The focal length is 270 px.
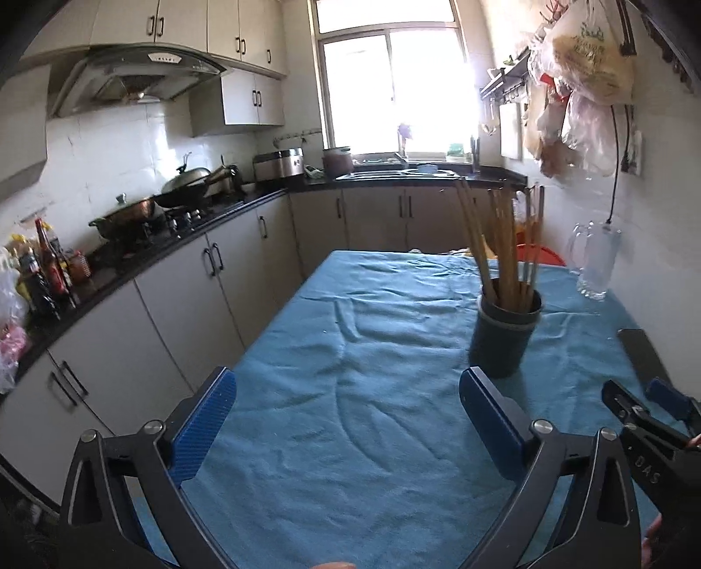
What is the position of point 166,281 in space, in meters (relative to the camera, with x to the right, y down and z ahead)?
(-0.652, -0.036, 0.809)

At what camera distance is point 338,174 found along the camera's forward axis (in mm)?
1803

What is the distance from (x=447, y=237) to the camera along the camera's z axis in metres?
1.479

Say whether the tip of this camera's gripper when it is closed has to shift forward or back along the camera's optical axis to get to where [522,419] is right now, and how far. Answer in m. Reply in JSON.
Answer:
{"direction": "back", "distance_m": 0.064}

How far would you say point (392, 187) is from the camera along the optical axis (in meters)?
1.420

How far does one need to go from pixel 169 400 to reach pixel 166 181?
119.6 centimetres

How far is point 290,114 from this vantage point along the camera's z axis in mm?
1804

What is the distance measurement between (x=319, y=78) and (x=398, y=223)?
1.387 meters

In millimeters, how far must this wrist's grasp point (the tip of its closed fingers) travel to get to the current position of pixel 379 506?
163

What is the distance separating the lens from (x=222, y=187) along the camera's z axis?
1666 mm

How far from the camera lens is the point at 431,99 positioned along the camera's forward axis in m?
1.567

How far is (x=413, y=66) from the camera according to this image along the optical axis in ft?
4.781

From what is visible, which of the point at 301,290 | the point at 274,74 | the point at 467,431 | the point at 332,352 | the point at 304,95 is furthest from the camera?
the point at 304,95

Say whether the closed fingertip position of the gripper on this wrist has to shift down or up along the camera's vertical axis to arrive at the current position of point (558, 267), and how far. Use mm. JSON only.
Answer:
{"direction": "up", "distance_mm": 96}

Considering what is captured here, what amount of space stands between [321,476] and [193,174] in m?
1.346

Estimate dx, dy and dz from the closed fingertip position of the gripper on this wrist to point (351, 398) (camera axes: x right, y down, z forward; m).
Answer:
(0.003, 0.089, 0.163)

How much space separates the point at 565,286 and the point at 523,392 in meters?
0.339

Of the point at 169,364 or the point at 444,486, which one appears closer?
the point at 444,486

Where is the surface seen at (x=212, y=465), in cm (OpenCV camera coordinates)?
(-14.3, 18.2, 21.2)

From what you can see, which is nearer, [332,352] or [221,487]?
[221,487]

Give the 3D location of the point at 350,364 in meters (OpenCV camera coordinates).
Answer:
(0.002, 0.095, 0.343)

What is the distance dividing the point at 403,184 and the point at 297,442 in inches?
55.98

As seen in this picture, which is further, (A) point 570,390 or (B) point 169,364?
(B) point 169,364

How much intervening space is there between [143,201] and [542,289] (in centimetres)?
132.5

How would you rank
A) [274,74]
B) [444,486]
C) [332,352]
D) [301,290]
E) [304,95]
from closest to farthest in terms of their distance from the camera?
[444,486] < [332,352] < [301,290] < [274,74] < [304,95]

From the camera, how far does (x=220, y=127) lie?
1290 mm

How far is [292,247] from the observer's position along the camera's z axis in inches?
68.28
